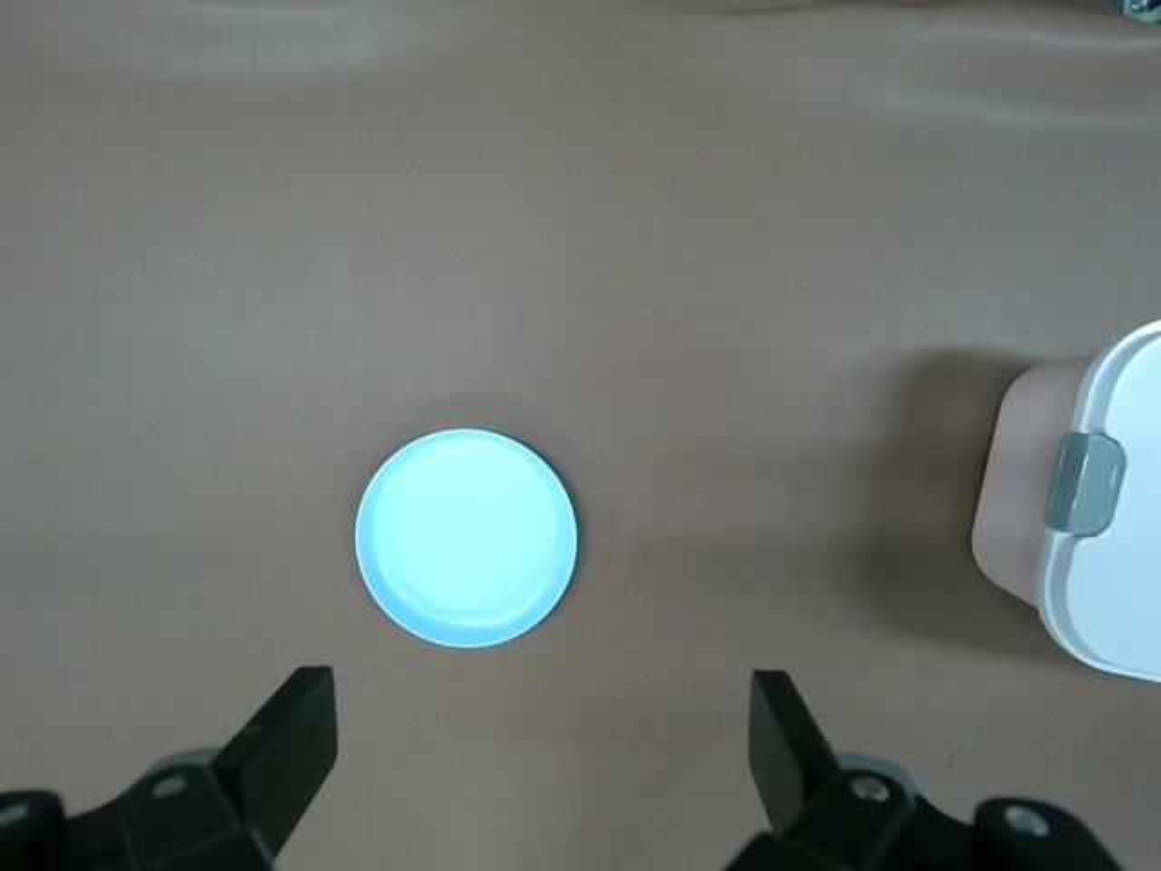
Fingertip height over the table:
442 mm
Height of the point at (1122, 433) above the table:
154 mm
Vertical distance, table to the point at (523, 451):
16 mm
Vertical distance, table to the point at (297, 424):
0 mm
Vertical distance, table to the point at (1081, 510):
157 mm
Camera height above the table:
601 mm
